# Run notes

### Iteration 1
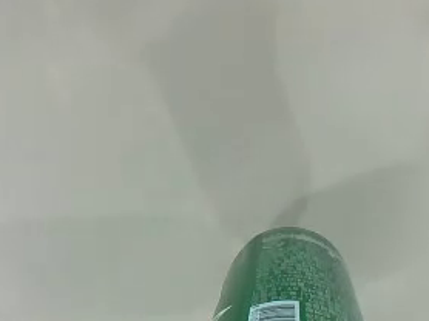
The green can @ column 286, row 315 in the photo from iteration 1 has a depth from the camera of 12.7 centimetres.
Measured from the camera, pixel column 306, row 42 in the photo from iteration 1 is 27.9 centimetres away.

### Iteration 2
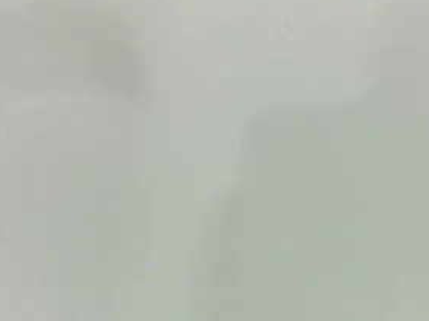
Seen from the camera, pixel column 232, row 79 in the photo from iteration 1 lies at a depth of 28.0 centimetres.

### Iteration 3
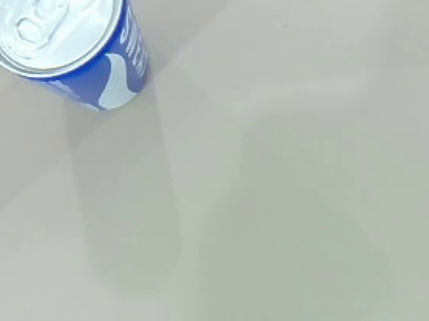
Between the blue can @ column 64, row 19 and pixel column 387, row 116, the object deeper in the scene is pixel column 387, row 116.
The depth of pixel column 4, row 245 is 32.2 centimetres.
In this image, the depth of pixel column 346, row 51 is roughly 33.1 centimetres.
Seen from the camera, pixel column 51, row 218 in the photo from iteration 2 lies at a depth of 32.3 centimetres.
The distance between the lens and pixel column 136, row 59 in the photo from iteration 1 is 28.2 centimetres.
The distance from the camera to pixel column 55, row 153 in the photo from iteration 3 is 32.3 centimetres.
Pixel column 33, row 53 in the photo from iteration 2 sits 32.3 centimetres from the camera.
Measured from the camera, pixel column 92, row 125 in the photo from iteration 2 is 32.4 centimetres away.
